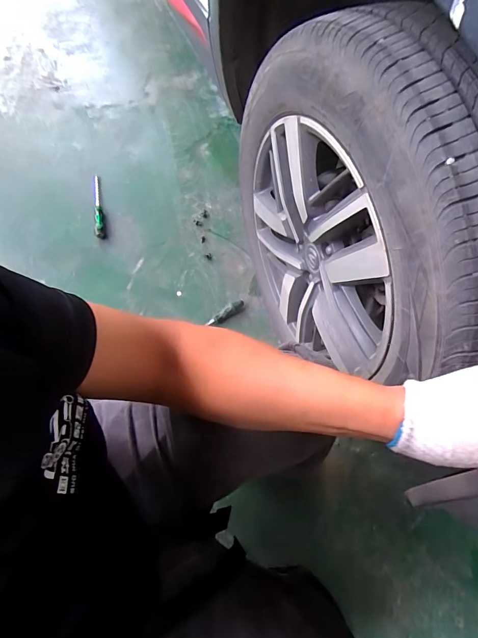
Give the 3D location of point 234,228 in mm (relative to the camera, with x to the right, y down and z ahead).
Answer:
(-16, -291, 1178)

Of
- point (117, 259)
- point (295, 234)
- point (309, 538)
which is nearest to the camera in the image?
point (295, 234)

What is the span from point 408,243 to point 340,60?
243 mm

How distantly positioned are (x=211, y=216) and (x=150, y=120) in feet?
1.519

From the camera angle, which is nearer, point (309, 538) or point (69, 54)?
point (309, 538)

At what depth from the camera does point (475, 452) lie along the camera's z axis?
0.906 ft

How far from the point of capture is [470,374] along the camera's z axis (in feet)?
1.022

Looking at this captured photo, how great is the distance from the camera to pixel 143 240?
1123mm

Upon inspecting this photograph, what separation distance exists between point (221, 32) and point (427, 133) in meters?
0.556

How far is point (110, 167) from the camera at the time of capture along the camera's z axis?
124.5 cm

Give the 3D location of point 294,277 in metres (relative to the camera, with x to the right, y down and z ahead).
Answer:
(0.120, -0.090, 0.792)

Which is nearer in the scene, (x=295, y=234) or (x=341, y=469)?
(x=295, y=234)

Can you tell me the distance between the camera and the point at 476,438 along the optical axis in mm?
276

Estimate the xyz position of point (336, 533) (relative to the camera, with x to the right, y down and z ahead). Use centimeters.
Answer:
(22.9, 50.5, 86.3)

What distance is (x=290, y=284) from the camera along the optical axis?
0.816 meters

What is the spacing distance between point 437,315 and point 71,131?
1319mm

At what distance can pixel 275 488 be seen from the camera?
919mm

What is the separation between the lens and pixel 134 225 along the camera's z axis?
46.59 inches

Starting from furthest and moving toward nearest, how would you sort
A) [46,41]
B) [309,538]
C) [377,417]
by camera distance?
[46,41] → [309,538] → [377,417]

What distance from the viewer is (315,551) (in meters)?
0.865

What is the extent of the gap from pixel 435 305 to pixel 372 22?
34.2 centimetres

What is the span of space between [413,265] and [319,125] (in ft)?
0.842

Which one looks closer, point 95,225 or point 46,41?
point 95,225
